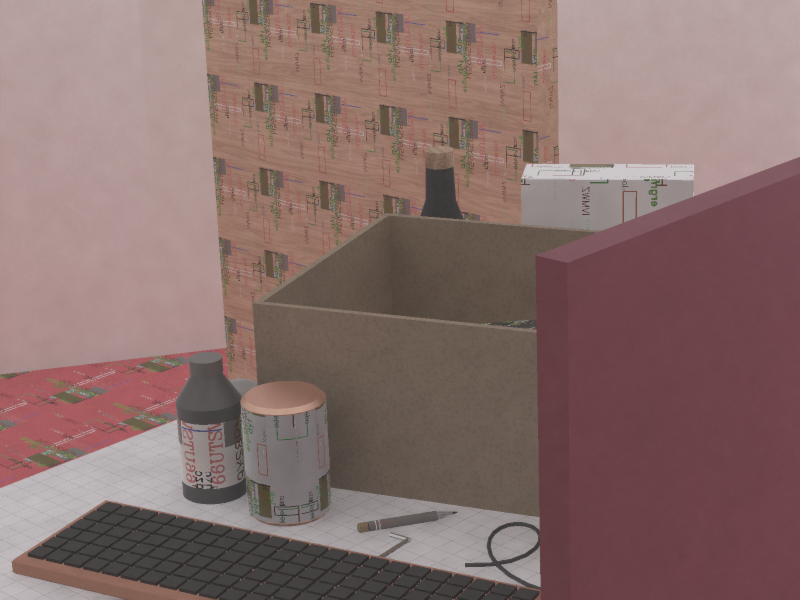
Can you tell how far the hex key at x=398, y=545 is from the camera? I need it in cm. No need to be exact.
It's roughly 158 centimeters from the lens.
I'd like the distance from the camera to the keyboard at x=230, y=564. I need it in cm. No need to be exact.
Estimated at 153 centimeters.
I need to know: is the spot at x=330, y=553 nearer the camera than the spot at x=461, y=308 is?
yes
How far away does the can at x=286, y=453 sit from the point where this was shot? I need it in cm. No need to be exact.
The can at x=286, y=453 sits about 161 centimeters away.
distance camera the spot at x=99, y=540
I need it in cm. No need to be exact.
It's 158 centimeters away.
